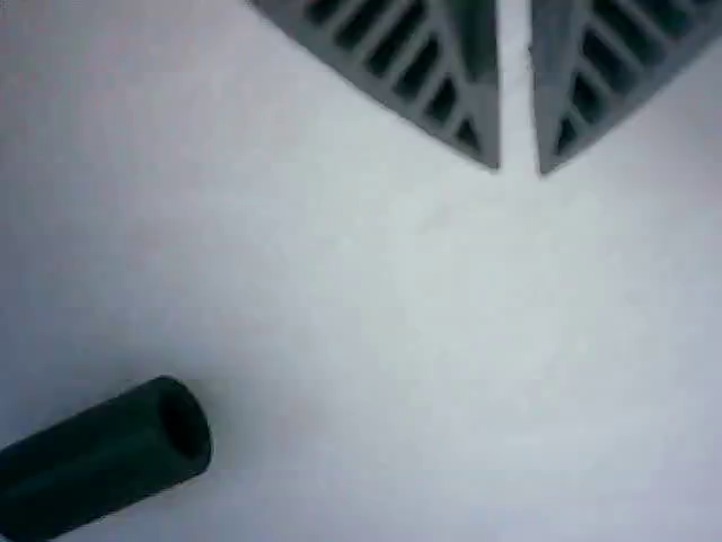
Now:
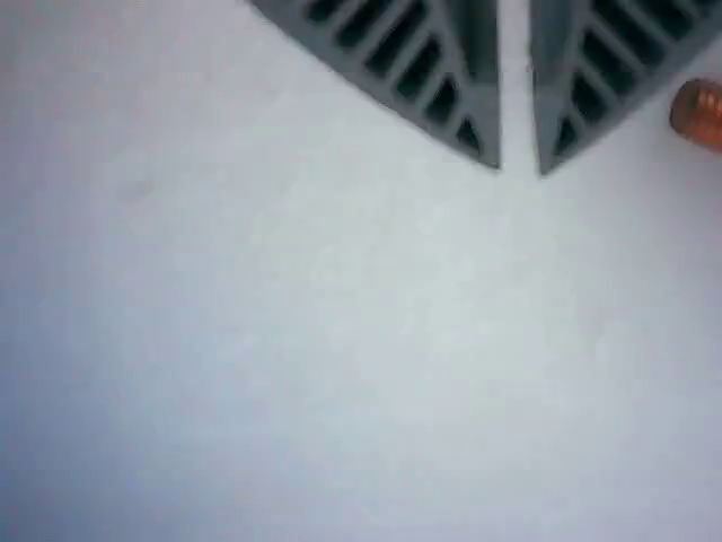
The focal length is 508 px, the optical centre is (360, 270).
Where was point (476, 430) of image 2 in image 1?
[351, 441]
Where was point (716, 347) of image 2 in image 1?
[563, 345]
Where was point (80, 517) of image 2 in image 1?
out of view
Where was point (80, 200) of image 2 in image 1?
out of view
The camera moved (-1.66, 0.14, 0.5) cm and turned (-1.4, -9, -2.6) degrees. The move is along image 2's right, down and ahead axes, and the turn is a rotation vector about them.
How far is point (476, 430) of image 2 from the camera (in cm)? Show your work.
Match in image 1: (351, 441)
Lens distortion: small
With the camera's turn undone = (351, 441) rotated by (1.4, 9, 2.6) degrees = (423, 430)
Shift in x = 423 - 476 = -53 px
Pixels from centre = 423 - 360 = 63 px
Depth = (focal length * move right - pixels from centre * move ahead) / shift = (508 * (-1.66) - 63 * 0.5) / (-53) = (-843.28 - 31.5) / (-53) = -874.78 / (-53) = 16.5 cm
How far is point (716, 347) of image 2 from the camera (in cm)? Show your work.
Match in image 1: (563, 345)
Lens distortion: small
With the camera's turn undone = (563, 345) rotated by (1.4, 9, 2.6) degrees = (658, 350)
Shift in x = 658 - 716 = -58 px
Pixels from centre = 658 - 360 = 298 px
Depth = (focal length * move right - pixels from centre * move ahead) / shift = (508 * (-1.66) - 298 * 0.5) / (-58) = (-843.28 - 149) / (-58) = -992.28 / (-58) = 17.1 cm
